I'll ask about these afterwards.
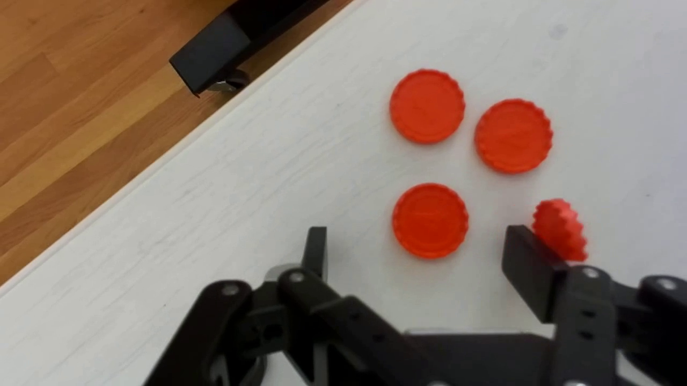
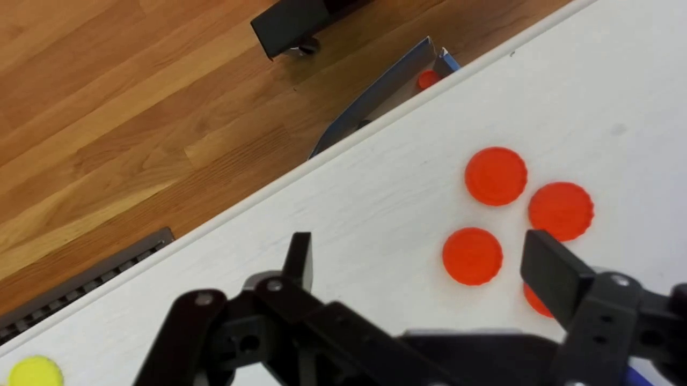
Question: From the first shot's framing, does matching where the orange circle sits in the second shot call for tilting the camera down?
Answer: no

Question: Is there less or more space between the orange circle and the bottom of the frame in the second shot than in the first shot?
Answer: less

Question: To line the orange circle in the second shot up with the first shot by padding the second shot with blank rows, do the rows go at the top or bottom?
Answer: bottom

